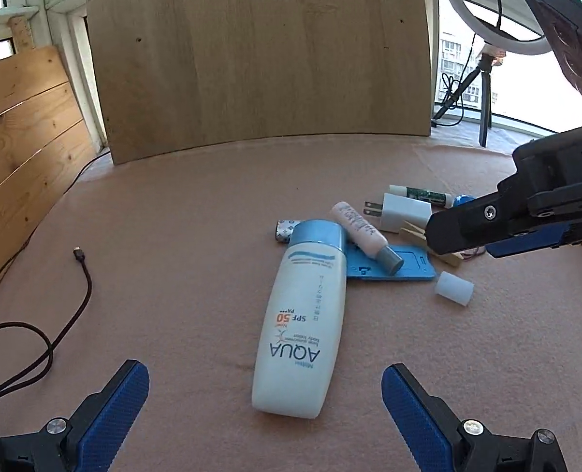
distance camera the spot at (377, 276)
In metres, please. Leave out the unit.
0.213
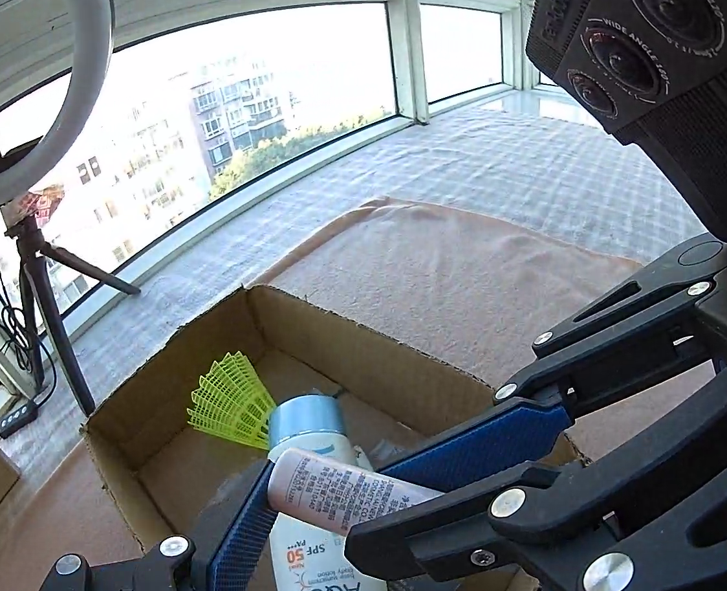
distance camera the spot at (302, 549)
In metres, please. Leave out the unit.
0.132
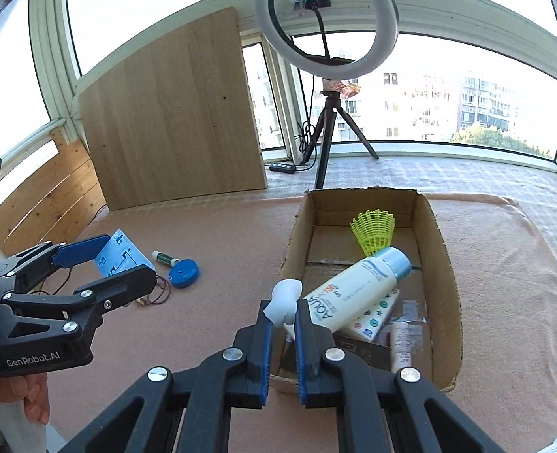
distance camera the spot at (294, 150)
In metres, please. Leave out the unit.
0.553
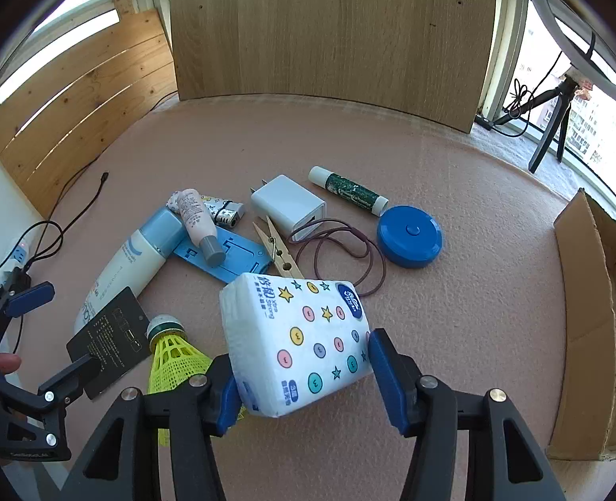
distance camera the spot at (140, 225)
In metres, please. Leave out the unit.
0.206
